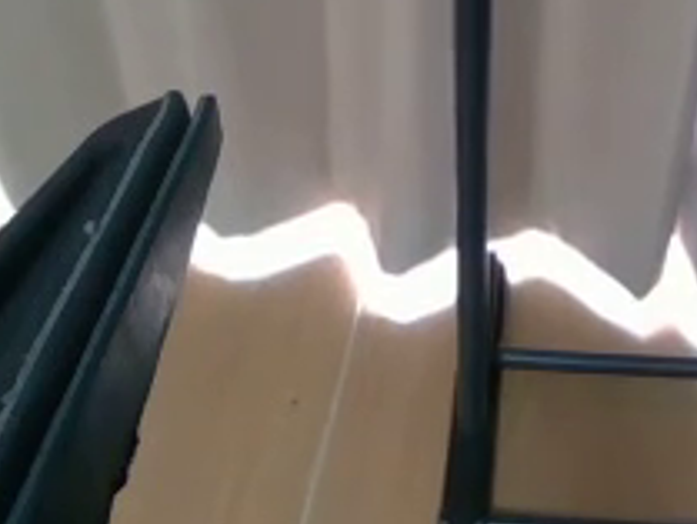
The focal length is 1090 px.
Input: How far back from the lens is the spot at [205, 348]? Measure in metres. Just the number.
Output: 1.043
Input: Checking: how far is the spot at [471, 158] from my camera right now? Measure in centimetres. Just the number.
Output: 70.1
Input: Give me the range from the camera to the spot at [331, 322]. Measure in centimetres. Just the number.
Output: 104.6
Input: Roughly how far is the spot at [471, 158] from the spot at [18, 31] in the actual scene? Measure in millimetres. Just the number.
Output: 459
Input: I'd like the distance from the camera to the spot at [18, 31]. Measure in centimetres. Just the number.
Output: 96.3
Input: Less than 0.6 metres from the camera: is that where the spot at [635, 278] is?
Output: no
